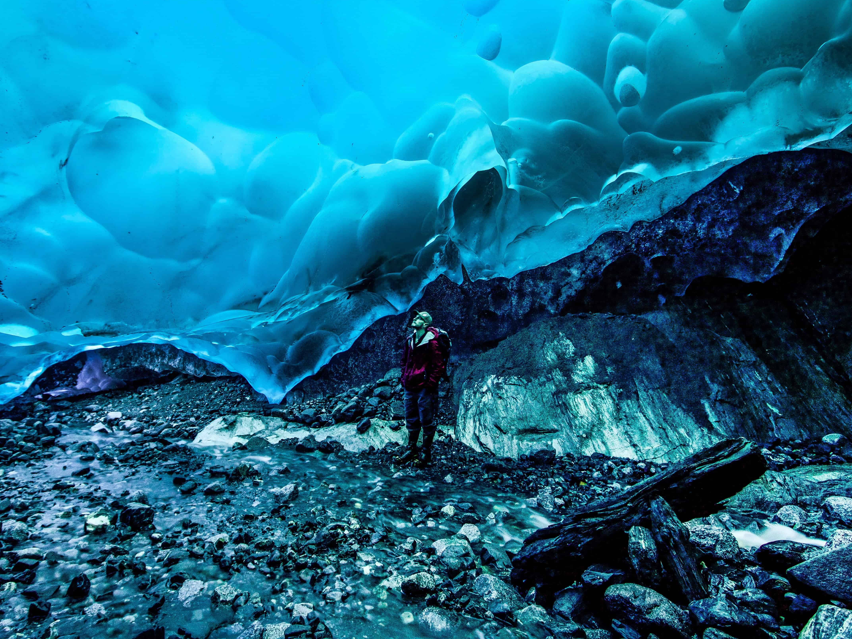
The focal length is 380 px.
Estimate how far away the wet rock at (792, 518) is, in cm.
225.8
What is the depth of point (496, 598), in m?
1.774
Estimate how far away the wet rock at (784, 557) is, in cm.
175.0
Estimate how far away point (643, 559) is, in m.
1.719
